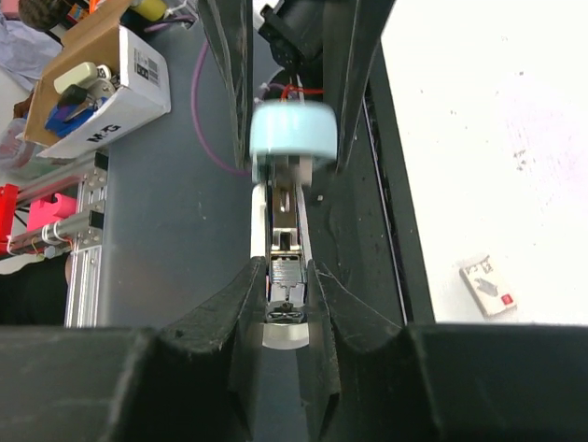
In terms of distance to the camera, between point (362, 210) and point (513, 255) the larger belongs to point (362, 210).
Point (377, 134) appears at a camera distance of 18.7 inches.
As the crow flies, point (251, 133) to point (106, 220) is 25.4 inches.
